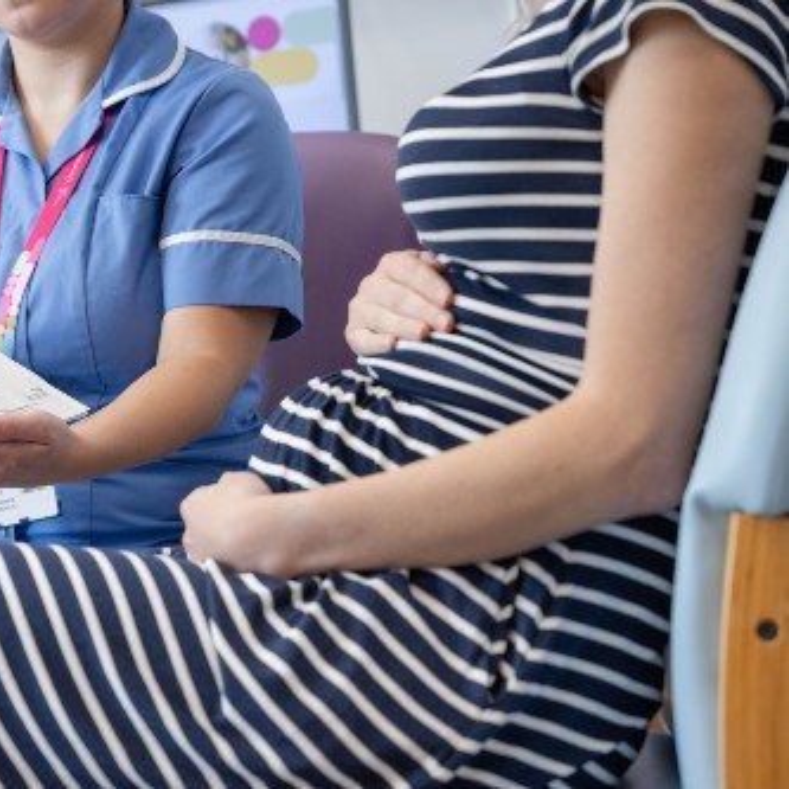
The direct distance between the red lanyard seen at <29, 249> and the blue nurse uniform seen at <105, 249> works out to 0.06 meters.
The range from the camera to the red lanyard seen at <29, 249> is 1.77 meters.
Pixel <72, 264> appears at a camera distance of 1.76 meters.
Looking through the camera, the blue nurse uniform seen at <105, 249> is about 1.76 meters away.
The camera's distance to pixel <242, 174> is greater than its distance to pixel <212, 610> by 0.43 meters.
Relative to the camera, pixel <240, 140> sits at a depth of 1.78 meters.
